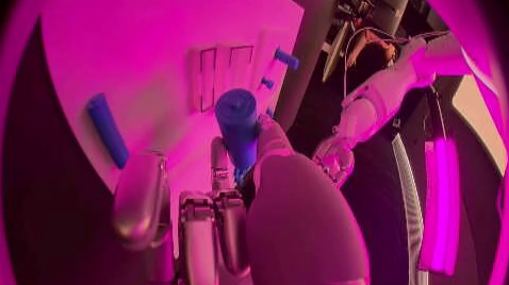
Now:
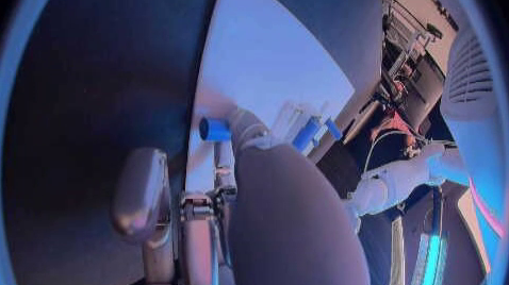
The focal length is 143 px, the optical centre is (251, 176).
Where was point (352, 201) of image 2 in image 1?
[339, 135]
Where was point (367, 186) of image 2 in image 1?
[351, 111]
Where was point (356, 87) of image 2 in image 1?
[305, 8]
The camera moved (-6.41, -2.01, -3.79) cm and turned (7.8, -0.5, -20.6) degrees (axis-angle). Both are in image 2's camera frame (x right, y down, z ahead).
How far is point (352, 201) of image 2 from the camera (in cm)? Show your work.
Same point in image 1: (339, 135)
Lens distortion: too large to triangulate
Depth ≈ 36.8 cm
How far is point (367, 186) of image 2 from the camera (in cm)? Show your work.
Same point in image 1: (351, 111)
Lens distortion: too large to triangulate
Depth ≈ 34.5 cm
